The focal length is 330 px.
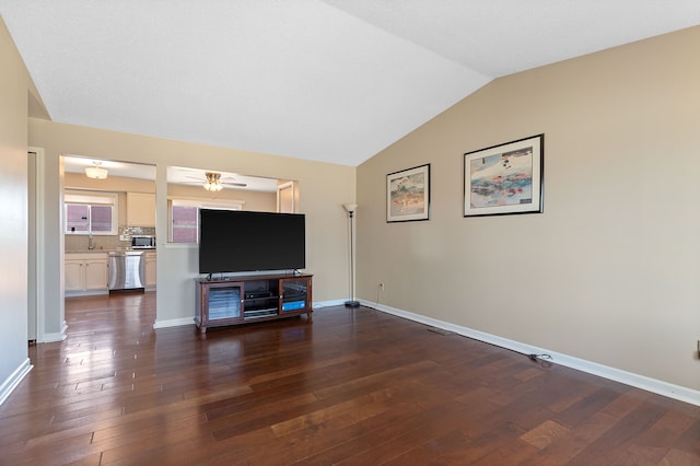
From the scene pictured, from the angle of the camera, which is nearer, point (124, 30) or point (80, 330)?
point (124, 30)

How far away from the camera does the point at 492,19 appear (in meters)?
2.43

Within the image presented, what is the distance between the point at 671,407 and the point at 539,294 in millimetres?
1162

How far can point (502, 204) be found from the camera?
135 inches

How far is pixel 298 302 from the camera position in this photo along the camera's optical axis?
15.2ft

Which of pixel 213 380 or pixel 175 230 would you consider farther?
pixel 175 230

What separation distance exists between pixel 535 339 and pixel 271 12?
145 inches

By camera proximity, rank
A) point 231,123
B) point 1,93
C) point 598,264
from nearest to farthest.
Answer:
point 1,93 < point 598,264 < point 231,123

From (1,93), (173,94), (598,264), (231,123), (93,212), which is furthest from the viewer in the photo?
(93,212)

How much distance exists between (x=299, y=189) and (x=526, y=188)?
318cm

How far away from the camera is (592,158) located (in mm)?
2793

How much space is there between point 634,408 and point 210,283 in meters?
4.07

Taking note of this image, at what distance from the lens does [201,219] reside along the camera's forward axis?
4.11m

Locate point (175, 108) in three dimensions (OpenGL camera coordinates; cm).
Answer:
(-189, 134, -352)

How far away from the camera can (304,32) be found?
2686 mm

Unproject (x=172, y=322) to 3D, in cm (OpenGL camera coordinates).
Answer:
(-228, -114, -417)

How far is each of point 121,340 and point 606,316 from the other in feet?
15.6

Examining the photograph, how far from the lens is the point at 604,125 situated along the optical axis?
273 centimetres

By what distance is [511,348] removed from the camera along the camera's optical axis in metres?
3.36

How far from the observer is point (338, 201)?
18.1ft

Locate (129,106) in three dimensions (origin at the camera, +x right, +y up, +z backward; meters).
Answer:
(-2.30, 1.32, -3.39)

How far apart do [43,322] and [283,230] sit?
2807 millimetres

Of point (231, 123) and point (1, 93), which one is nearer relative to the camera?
point (1, 93)
